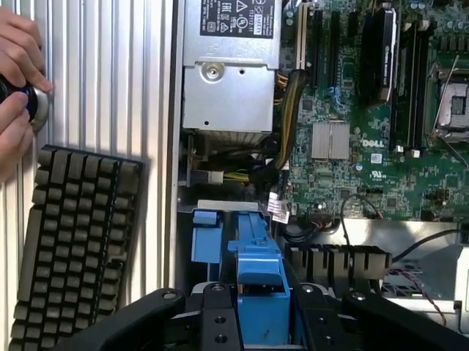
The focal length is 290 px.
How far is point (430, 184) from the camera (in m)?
0.353
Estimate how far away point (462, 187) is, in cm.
35.3
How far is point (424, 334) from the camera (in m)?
0.080
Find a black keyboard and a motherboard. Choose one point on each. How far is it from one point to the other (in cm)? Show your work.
Black keyboard: at (82, 213), depth ≈ 34.2 cm
Motherboard: at (383, 127), depth ≈ 34.9 cm
Difference across the image ≈ 37.8 cm
Depth difference = 34.9 - 34.2 = 0.7 cm
Total distance = √(difference across the image² + depth difference²) = √(37.8² + 0.7²) = 37.8 cm
